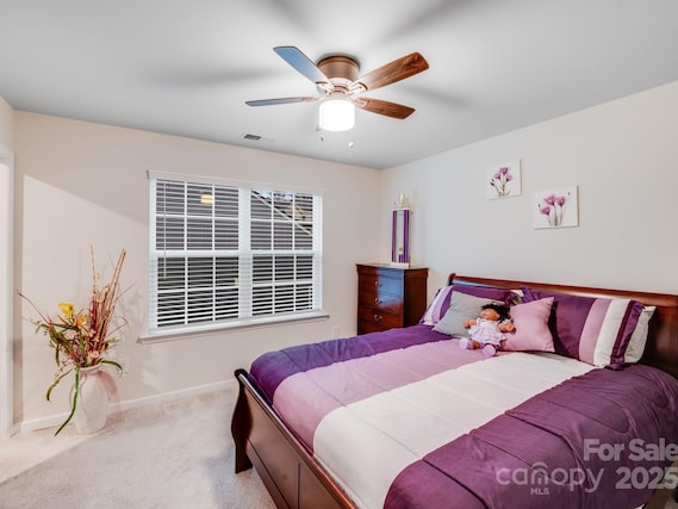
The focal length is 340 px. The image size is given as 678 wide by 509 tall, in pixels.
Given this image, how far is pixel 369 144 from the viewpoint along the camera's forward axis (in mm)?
3401

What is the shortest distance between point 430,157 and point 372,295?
170cm

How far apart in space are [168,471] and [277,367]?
105 cm

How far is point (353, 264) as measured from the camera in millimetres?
4296

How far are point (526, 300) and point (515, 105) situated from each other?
145cm

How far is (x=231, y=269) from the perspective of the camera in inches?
138

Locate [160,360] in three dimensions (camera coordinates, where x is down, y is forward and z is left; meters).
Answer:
(0.99, 3.07, 1.67)

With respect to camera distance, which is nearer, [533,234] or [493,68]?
[493,68]

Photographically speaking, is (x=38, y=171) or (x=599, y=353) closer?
(x=599, y=353)

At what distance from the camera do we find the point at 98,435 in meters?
2.50

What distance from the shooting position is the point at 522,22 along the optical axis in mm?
1599

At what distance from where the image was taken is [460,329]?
2650 mm

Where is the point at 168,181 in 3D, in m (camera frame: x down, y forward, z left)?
(-0.69, 3.14, 1.63)

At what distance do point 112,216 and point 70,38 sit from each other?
1.56 meters

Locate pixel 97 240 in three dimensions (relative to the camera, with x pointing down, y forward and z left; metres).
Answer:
(-0.12, 2.80, 2.08)

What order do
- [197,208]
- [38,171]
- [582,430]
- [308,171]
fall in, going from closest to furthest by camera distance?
[582,430]
[38,171]
[197,208]
[308,171]

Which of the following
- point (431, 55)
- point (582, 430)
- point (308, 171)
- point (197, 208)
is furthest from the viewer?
point (308, 171)

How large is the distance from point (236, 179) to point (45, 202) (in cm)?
158

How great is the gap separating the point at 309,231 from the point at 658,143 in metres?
3.05

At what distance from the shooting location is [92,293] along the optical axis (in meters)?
2.78

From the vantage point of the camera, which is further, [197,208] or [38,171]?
[197,208]

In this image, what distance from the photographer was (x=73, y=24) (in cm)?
155

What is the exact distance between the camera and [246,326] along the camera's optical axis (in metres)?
3.51
